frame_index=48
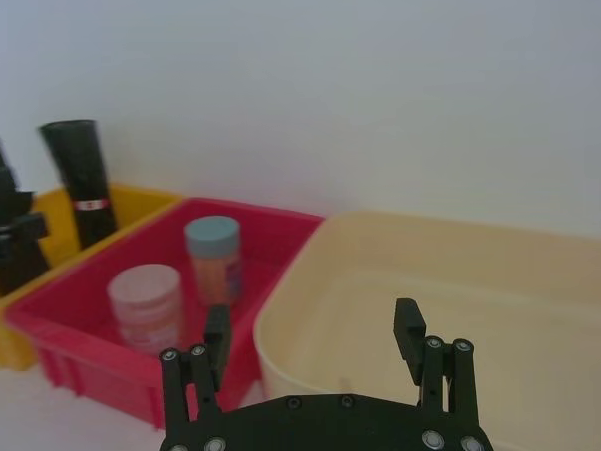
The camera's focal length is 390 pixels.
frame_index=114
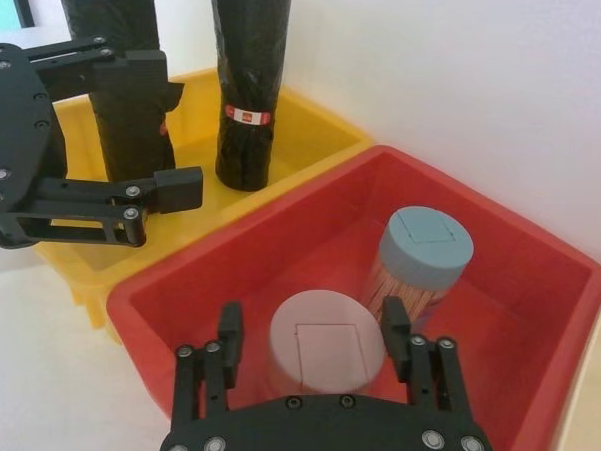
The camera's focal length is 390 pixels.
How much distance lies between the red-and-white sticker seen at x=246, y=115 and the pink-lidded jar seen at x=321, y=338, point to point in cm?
19.5
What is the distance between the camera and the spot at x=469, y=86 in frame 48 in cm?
34.2
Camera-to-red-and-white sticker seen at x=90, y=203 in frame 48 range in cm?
42.6
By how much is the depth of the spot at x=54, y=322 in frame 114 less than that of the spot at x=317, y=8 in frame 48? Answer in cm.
12.6
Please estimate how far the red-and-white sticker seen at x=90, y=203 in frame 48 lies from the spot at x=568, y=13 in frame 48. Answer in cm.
47.1
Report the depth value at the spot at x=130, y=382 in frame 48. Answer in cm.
25.7
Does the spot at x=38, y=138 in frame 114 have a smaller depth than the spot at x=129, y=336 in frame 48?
yep
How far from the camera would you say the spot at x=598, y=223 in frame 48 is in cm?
34.9
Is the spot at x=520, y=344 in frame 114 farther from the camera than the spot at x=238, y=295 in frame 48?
nope
